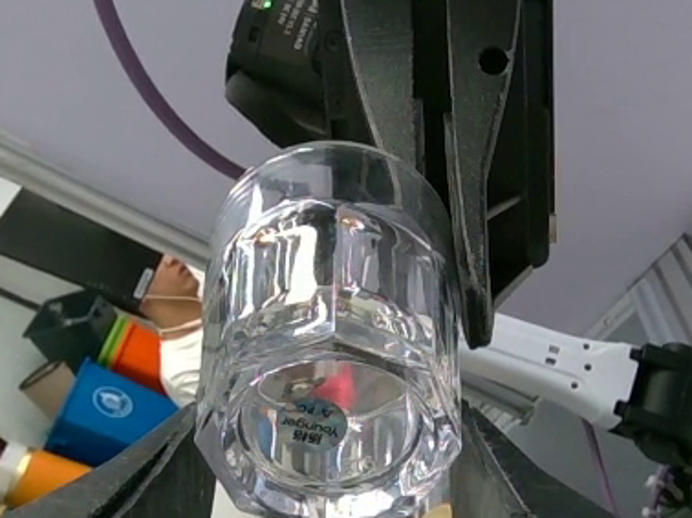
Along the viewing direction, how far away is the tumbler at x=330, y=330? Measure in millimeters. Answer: 125 mm.
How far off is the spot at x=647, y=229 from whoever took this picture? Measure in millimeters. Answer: 838 mm.
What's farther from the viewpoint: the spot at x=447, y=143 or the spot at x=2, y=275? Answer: The spot at x=2, y=275.
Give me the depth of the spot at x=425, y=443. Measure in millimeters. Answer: 130 mm.
